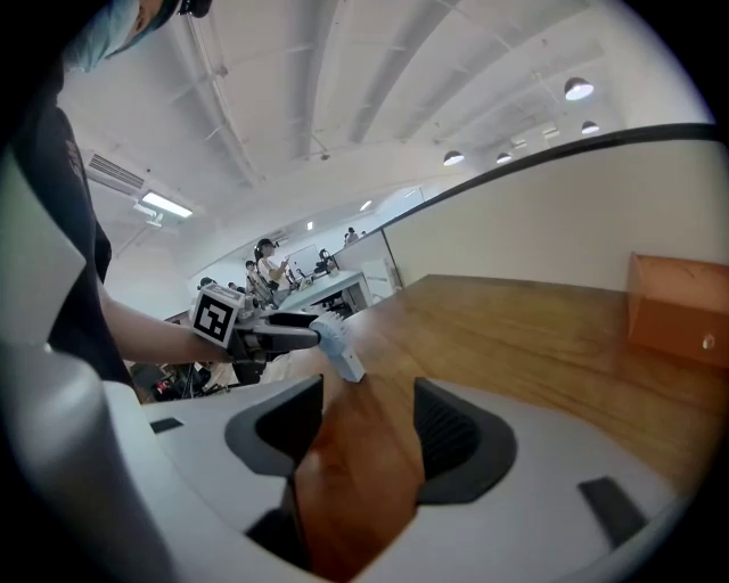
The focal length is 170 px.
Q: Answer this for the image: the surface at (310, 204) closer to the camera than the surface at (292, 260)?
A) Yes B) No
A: A)
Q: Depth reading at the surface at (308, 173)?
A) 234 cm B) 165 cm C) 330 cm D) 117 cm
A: C)
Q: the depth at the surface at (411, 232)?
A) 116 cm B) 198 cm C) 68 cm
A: C)
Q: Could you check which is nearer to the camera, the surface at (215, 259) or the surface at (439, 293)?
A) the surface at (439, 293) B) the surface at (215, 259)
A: A)
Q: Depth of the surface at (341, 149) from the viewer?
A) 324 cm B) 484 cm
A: A)
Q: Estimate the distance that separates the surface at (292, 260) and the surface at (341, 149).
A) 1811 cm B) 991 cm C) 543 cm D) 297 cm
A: D)
